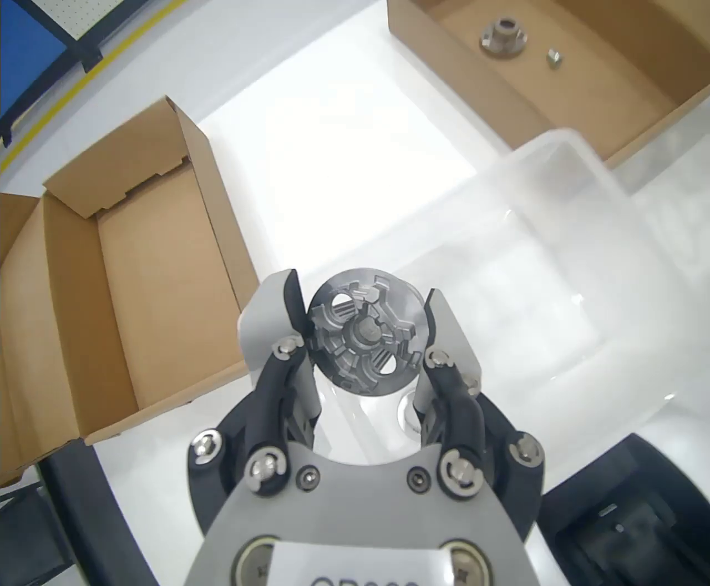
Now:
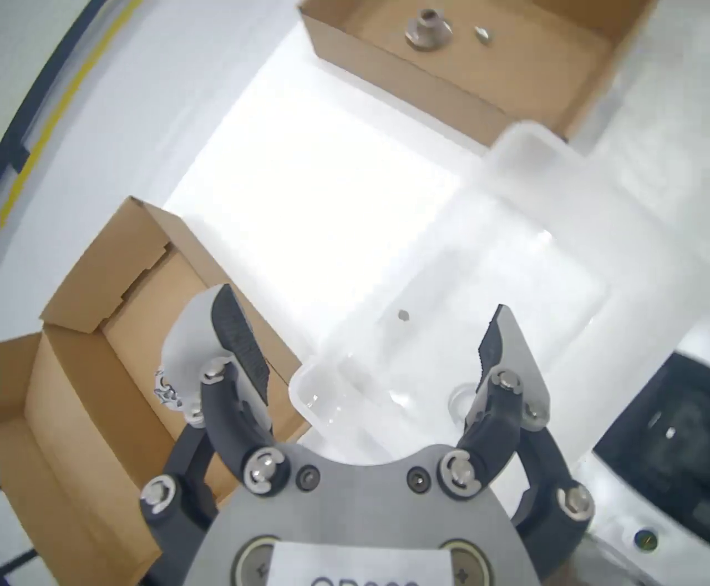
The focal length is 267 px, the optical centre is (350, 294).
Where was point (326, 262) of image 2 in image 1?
[328, 222]
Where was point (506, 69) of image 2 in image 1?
[567, 95]
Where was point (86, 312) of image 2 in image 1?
[88, 197]
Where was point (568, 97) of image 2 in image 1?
[619, 140]
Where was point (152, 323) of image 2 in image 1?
[144, 229]
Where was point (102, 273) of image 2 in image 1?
[116, 164]
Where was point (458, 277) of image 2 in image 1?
[452, 278]
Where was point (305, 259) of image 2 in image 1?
[309, 213]
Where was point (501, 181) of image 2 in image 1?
[528, 197]
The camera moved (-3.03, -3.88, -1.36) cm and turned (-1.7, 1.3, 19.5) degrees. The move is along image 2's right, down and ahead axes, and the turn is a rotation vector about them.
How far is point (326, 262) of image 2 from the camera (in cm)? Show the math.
In image 1: (328, 222)
Lens distortion: small
Corrected for the turn = (328, 222) rotated by (1.7, -1.3, -19.5) degrees = (297, 226)
Shift in y = 226 − 262 = -36 px
Pixels from centre = 226 − 294 = -68 px
Depth = (focal length × move down − pixels from centre × move ahead) / shift = (267 × (-3.88) − (-68) × (-1.36)) / (-36) = (-1035.96 − 92.48) / (-36) = -1128.44 / (-36) = 31.3 cm
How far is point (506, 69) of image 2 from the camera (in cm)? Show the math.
In image 1: (567, 95)
Lens distortion: too large to triangulate
Depth ≈ 27.7 cm
